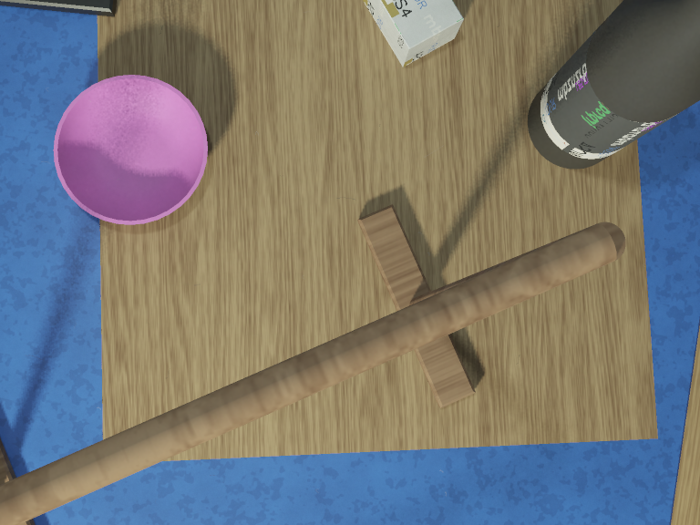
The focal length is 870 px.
Question: What's the range from the camera to the bowl near [130, 149]?
(A) 33.3 cm (B) 68.3 cm
Answer: B

Question: i need the depth for the spot at [503, 280]
(A) 12.9 cm (B) 43.4 cm (C) 23.7 cm (D) 7.1 cm
Answer: C

Question: What distance is the spot at [638, 7] from the camera at?
(A) 50.0 cm (B) 34.8 cm (C) 24.2 cm (D) 72.0 cm
Answer: A

Question: For this image, is the spot at [408, 10] less than 100 cm away from the camera?
(A) No (B) Yes
Answer: B

Question: Based on this photo, what's the distance between the bowl near [130, 149] and the spot at [408, 10]?
(A) 38.1 cm (B) 15.2 cm (C) 24.1 cm (D) 60.3 cm
Answer: C

